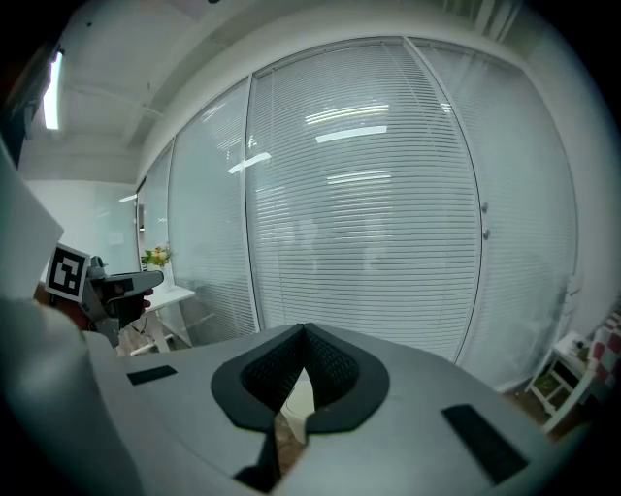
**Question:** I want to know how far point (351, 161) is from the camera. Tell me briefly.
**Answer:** About 52.0 cm from the camera.

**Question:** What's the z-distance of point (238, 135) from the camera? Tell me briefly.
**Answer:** Depth: 67.1 cm.

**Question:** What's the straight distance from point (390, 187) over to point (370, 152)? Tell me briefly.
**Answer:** About 16.1 cm.

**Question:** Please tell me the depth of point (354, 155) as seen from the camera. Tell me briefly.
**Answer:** 51.3 cm or so.

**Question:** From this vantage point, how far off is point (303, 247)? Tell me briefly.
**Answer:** 63.0 cm from the camera.

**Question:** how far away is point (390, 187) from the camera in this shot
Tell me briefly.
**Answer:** 48.6 cm, roughly.

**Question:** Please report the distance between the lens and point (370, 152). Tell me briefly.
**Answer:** 49.2 cm, roughly.

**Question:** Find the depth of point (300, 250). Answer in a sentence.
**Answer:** The depth is 63.6 cm.

